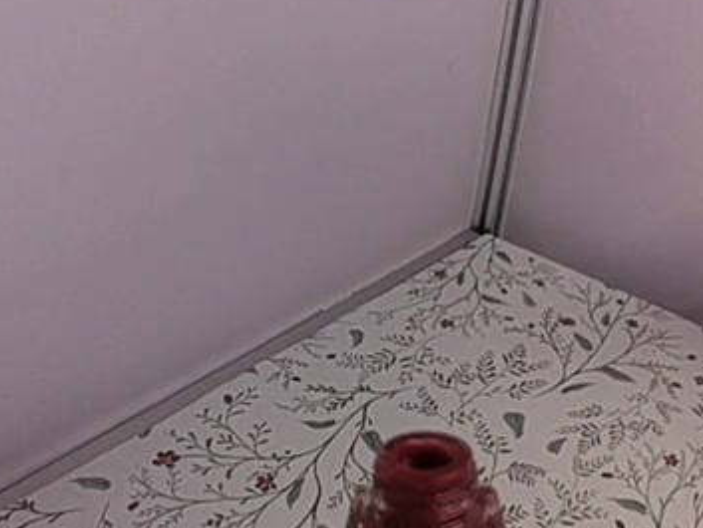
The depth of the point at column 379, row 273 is 0.74m.
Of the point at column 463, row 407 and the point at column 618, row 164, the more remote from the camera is the point at column 618, row 164.
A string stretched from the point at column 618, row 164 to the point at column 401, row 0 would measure 0.32m.
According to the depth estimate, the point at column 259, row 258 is 0.58m from the camera.
